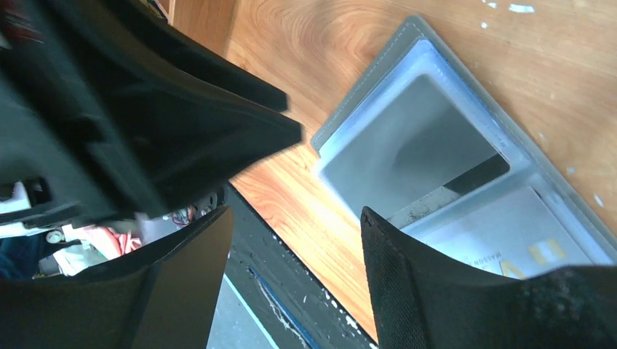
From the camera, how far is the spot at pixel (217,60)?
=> 150 millimetres from the camera.
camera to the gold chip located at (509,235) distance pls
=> Its depth is about 131 millimetres.
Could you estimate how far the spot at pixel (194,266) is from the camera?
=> The camera is 101 millimetres from the spot at pixel (194,266).
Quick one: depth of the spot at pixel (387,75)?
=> 159 millimetres.
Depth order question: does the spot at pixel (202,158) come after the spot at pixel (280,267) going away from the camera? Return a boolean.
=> False
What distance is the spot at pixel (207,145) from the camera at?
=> 140 millimetres from the camera.
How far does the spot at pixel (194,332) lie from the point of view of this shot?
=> Estimated at 102 millimetres.
